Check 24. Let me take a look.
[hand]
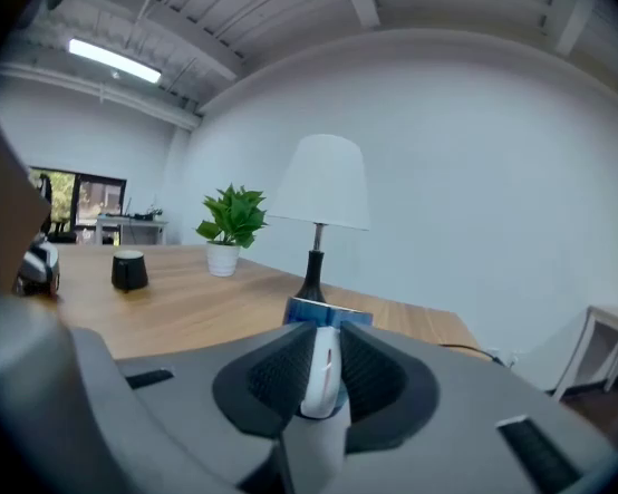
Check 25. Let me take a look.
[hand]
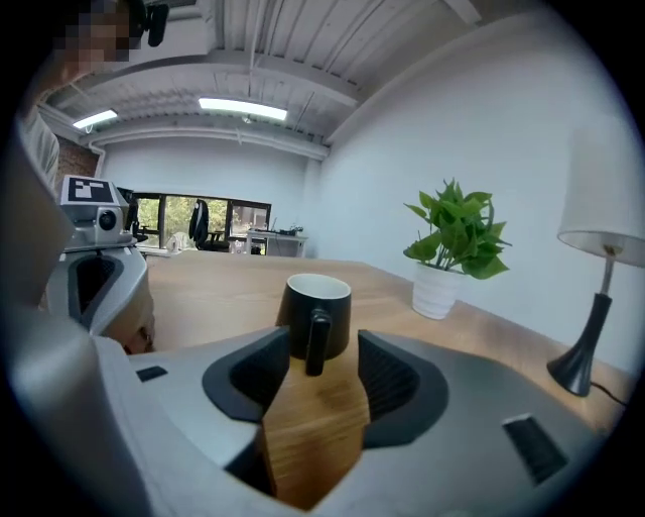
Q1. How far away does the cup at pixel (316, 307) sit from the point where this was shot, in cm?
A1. ~13.2 cm

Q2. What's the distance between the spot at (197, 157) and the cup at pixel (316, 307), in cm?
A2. ~360.6 cm

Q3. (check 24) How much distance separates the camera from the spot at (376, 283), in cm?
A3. ~92.5 cm

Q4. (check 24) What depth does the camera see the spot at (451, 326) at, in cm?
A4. ~31.3 cm

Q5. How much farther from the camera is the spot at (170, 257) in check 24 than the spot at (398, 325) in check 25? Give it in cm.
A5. 34.0 cm

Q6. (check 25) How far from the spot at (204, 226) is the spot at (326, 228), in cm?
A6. ~192.0 cm

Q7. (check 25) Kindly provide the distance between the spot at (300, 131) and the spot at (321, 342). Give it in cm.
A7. ~362.9 cm

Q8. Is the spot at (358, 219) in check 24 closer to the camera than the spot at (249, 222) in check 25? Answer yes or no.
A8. yes

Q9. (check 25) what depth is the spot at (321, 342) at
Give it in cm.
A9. ~11.0 cm

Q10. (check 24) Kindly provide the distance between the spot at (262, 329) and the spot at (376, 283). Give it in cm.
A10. ~80.6 cm

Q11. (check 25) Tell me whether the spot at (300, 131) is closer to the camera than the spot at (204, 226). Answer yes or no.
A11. no

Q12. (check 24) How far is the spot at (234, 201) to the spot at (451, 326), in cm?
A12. ~65.1 cm

